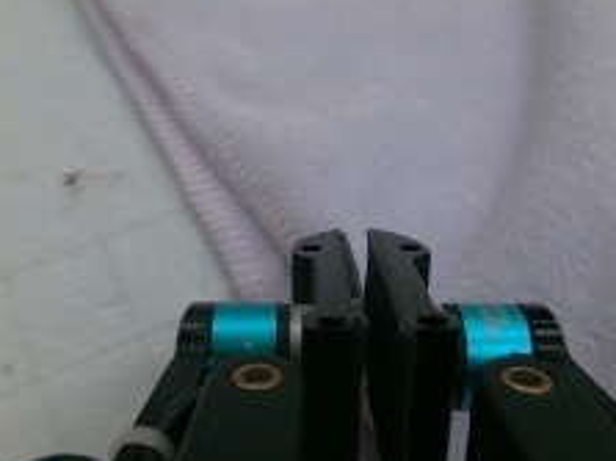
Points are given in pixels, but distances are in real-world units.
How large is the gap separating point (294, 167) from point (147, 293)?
4.5 cm

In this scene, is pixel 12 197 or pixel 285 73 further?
pixel 285 73

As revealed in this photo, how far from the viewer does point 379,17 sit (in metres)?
0.17

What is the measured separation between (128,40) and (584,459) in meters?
0.15

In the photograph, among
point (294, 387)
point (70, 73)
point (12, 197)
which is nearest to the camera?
point (294, 387)

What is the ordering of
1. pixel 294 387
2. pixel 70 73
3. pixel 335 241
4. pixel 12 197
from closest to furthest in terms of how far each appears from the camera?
pixel 294 387, pixel 335 241, pixel 12 197, pixel 70 73

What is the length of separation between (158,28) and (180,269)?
0.08 meters

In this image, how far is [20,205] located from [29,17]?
0.07 meters

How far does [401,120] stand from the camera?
150 mm

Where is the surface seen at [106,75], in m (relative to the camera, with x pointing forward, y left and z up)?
(0.152, 0.051, 0.039)

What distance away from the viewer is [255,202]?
0.13m

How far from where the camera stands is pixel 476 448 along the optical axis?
7.2 cm

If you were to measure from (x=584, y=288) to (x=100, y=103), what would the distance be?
0.388 ft

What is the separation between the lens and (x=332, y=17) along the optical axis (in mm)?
171

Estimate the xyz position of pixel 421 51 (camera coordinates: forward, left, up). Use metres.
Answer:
(0.166, -0.031, 0.049)

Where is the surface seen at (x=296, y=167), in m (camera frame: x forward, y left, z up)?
(0.139, 0.003, 0.015)

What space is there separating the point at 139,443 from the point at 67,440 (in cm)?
4.4

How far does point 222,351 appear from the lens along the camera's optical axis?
81 millimetres

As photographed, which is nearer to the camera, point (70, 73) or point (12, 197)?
point (12, 197)

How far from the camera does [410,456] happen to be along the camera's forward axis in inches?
3.09

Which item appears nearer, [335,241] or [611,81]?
[335,241]

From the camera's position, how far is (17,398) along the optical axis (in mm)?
104

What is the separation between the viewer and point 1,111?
142mm
